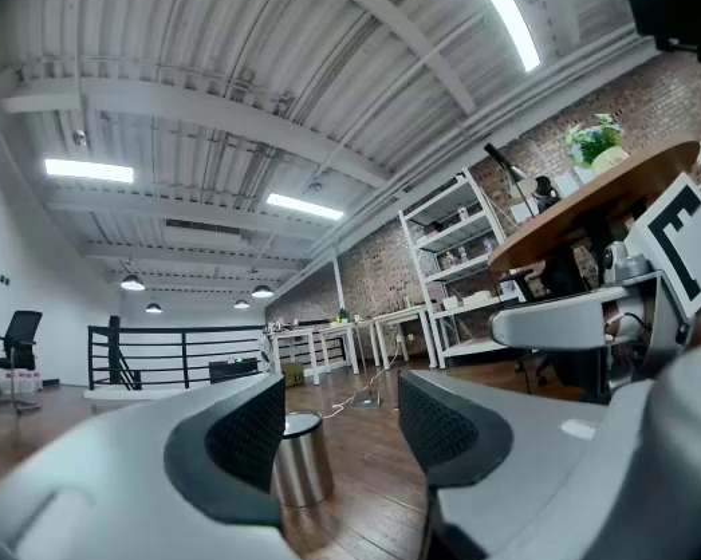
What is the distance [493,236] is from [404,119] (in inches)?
73.69

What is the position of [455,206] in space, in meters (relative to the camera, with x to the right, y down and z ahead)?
(1.364, -0.943, 2.390)

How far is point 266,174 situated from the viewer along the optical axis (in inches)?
103.01

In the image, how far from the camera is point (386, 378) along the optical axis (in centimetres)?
214.6

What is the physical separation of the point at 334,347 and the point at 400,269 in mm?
2031

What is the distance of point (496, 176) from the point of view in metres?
2.11

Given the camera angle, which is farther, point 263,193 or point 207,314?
point 207,314

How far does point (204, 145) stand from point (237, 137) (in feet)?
1.47

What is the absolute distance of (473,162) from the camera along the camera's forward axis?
2.34m

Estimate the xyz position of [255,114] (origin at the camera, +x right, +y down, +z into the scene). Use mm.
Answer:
(-973, -1721, 1609)

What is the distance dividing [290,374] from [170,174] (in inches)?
129.95

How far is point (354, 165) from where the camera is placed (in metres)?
2.44

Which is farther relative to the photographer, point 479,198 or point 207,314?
point 207,314

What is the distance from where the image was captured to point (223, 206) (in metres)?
2.98

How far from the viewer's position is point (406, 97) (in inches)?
72.95

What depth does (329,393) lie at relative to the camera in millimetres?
1945

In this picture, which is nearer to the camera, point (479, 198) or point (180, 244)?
point (479, 198)

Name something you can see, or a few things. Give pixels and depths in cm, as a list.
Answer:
- wastebasket (303, 460): 47.7 cm
